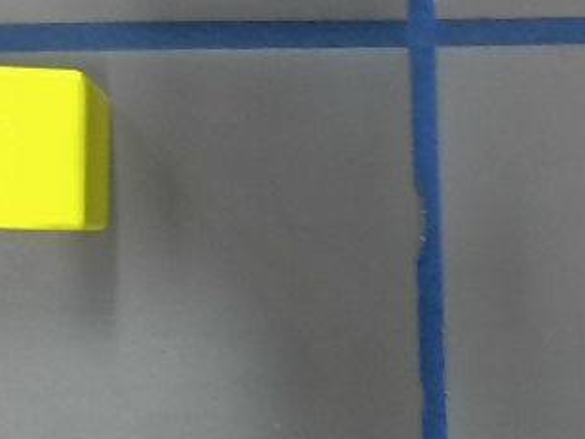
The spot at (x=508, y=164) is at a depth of 13.1 in.
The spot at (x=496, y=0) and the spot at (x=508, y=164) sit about 2.4 in from each other.
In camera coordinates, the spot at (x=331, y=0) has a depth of 13.1 in.
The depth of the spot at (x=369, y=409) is 12.9 in.
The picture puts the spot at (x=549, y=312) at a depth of 13.1 in.
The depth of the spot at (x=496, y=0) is 13.2 in.
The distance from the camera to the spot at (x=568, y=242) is 13.2 in.
